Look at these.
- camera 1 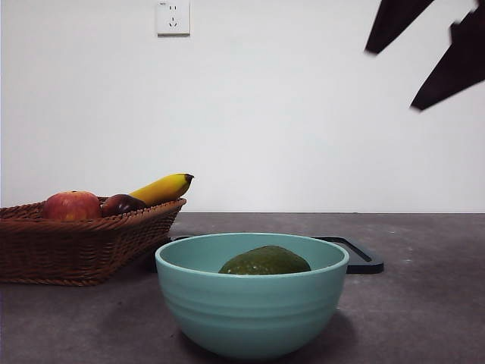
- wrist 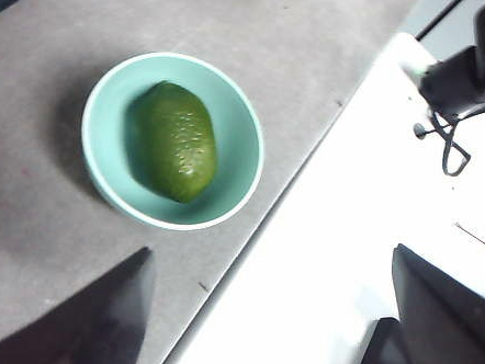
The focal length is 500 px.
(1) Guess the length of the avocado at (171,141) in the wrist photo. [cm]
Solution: 8.2 cm
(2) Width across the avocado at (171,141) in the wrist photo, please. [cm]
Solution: 4.8 cm
